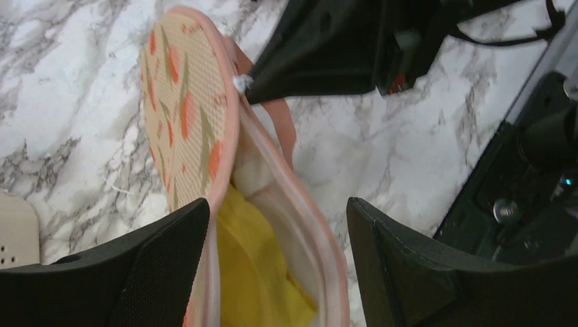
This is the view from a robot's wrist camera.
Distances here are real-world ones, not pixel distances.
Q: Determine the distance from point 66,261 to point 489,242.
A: 37.4 cm.
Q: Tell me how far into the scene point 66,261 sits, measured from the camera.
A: 7.0 cm.
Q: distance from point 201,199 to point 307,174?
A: 19.8 cm.
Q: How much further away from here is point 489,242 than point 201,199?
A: 18.3 cm.
